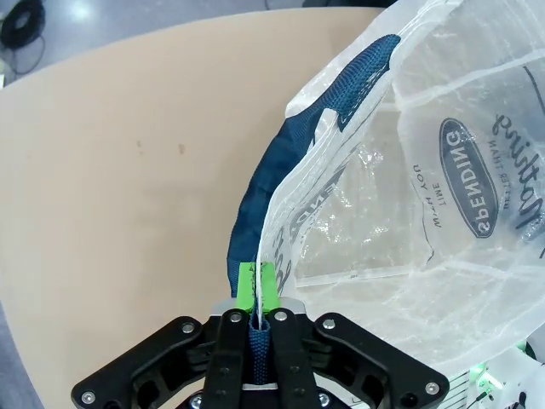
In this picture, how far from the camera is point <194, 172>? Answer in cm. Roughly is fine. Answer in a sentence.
Measured from the camera, point <194, 172> is 39 cm away.
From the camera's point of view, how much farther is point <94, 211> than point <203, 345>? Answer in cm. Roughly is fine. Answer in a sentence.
With point <203, 345> set to zero depth, point <94, 211> sits at 27 cm.
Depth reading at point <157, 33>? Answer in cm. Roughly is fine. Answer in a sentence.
Point <157, 33> has a depth from the camera of 38 cm.
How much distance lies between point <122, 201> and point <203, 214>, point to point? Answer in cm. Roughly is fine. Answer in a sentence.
Measured in 3D, the distance from point <122, 201> to point <203, 214> is 11 cm.
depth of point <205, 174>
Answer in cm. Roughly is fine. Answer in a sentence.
The depth at point <205, 174> is 39 cm.
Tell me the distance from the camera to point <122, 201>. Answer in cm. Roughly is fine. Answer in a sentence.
The distance between the lens and point <122, 201> is 38 cm.
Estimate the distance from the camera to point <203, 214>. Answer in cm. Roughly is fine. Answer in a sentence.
The z-distance from the camera to point <203, 214> is 39 cm.
